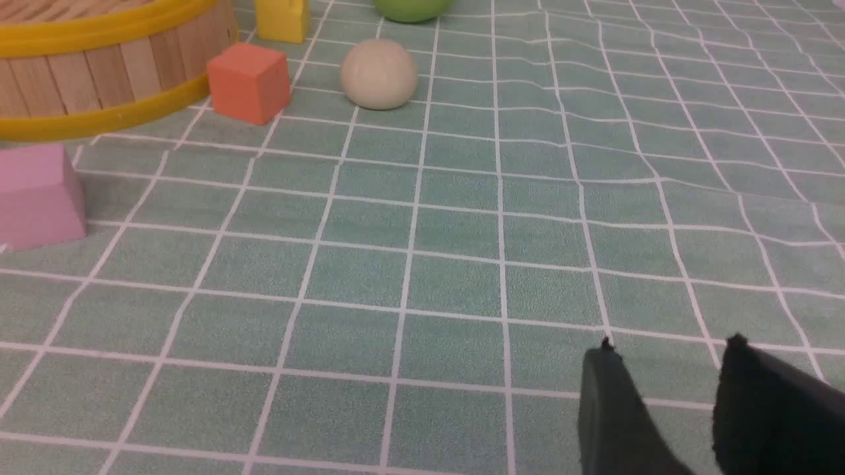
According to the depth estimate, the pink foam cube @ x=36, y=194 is 28.2 centimetres from the camera.
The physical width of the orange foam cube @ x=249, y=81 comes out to 5.2 centimetres.
